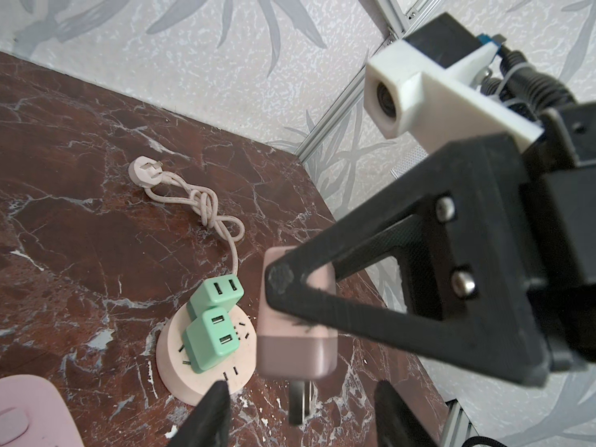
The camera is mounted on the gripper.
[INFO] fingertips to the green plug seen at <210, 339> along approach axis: 4.5 inches.
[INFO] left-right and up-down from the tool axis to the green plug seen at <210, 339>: Left 3.1 inches, then down 3.5 inches.
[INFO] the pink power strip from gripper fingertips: 7.7 inches.
